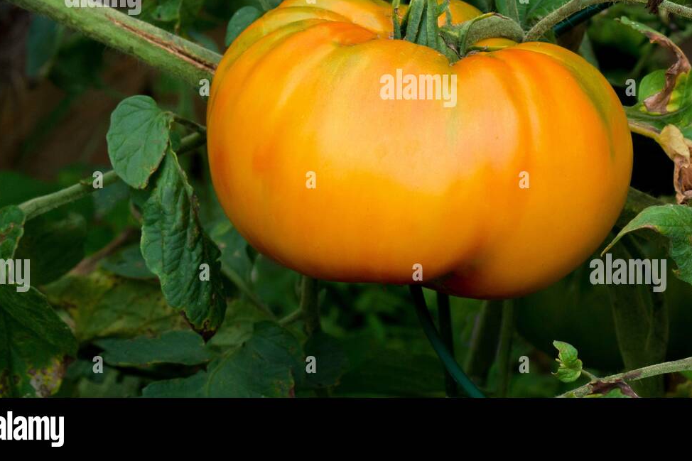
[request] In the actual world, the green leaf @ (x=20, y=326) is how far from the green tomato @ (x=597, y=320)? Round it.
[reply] about 0.18 metres
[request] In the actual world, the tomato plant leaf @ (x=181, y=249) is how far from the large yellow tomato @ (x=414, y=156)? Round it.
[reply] about 0.09 metres
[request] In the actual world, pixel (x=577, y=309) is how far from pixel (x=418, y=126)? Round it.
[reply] about 0.16 metres
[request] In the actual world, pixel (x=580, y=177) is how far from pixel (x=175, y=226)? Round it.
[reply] about 0.12 metres
